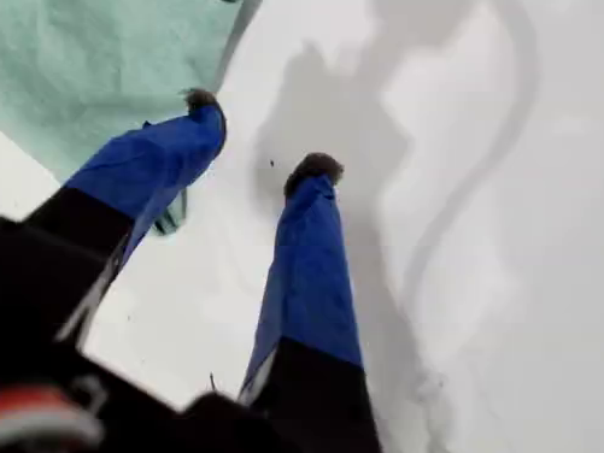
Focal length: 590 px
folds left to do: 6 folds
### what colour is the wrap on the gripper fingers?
The wrap on the gripper fingers is blue.

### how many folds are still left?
There are 6 folds left to do.

### How far into the scene is the t-shirt located at (87, 27), counting from the camera? Tell me briefly.
13 in from the camera.

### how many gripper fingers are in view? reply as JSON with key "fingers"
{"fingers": 2}

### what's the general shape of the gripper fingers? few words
long, narrowing toward the tip

